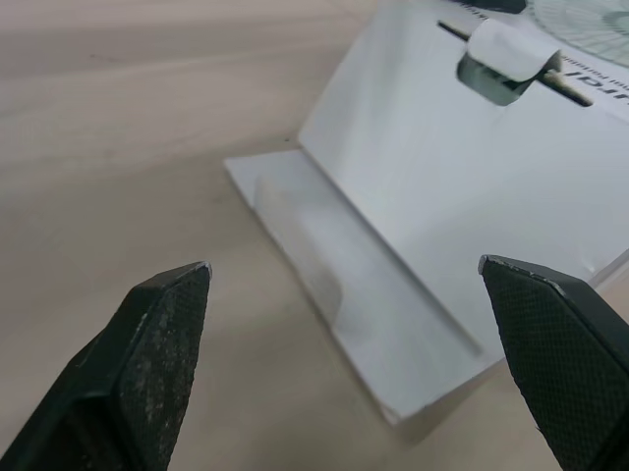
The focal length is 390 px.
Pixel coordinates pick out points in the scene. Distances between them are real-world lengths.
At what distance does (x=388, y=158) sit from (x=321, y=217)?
0.042 m

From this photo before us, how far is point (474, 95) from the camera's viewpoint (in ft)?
0.492

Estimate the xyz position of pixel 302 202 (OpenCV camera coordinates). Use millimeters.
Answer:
(-6, -17, 196)

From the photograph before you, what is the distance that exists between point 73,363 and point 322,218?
0.453 feet

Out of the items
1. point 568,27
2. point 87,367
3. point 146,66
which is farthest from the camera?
point 146,66

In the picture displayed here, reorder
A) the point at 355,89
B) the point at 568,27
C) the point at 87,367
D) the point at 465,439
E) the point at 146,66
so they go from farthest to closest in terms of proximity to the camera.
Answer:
the point at 146,66 > the point at 355,89 > the point at 568,27 > the point at 465,439 > the point at 87,367

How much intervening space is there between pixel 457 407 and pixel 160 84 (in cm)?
25.8

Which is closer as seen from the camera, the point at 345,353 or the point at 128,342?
the point at 128,342

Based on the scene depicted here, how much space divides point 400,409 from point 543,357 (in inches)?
2.73

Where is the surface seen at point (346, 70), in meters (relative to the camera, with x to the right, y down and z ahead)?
(0.016, -0.085, 0.196)

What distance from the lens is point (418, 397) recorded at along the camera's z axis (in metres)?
0.135

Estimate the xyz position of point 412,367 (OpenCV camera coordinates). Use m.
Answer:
(0.036, 0.049, 0.142)

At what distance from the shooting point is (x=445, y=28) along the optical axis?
16.2cm

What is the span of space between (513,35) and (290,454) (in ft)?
0.524

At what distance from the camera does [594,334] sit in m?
0.063

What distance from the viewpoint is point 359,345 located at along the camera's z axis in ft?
0.481

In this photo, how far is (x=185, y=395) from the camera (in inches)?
3.16

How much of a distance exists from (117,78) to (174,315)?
0.244 meters

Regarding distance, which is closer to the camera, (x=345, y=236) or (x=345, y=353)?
(x=345, y=353)

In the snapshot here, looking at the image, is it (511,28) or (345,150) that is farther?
(345,150)

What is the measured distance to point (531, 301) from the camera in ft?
0.260

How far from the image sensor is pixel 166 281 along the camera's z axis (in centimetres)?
7.8

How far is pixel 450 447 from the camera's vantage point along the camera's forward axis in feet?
0.403
